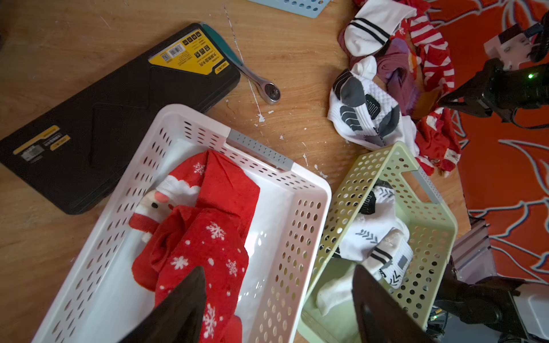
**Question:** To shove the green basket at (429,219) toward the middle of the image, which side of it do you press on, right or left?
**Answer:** right

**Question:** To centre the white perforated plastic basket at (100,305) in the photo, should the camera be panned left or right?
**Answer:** left

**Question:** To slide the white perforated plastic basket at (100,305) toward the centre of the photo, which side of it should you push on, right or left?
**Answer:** left

